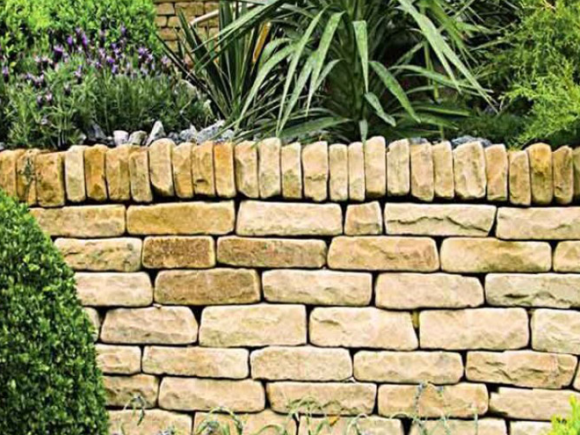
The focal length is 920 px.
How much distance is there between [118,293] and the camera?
10.2 feet

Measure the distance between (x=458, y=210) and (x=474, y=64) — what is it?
3.30ft

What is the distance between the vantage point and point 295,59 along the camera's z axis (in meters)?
3.13

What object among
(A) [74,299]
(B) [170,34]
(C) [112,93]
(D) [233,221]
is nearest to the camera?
(A) [74,299]

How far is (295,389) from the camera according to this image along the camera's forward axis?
120 inches

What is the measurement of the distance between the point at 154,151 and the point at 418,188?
88 cm

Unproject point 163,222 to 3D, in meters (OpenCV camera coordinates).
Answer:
(-0.43, 0.02, 3.08)

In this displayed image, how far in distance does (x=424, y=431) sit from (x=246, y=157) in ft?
3.44

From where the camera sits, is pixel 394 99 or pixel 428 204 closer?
pixel 428 204

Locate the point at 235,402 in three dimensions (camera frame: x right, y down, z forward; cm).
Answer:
(-18, 62, 308)

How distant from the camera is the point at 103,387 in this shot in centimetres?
268

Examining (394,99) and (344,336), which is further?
(394,99)

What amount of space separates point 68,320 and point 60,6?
2173 mm

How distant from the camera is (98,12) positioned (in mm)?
4145

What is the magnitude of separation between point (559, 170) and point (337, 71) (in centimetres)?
96

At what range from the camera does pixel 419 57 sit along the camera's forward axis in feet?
12.7

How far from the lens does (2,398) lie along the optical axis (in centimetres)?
228

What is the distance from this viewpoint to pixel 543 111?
301 cm

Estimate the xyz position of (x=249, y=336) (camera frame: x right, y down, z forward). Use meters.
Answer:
(-0.14, 0.39, 3.05)

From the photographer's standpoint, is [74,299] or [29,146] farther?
[29,146]

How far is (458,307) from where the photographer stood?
2987mm

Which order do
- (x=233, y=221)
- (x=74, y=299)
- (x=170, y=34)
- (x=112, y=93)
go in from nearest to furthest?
(x=74, y=299) → (x=233, y=221) → (x=112, y=93) → (x=170, y=34)

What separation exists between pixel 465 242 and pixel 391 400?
1.87 ft
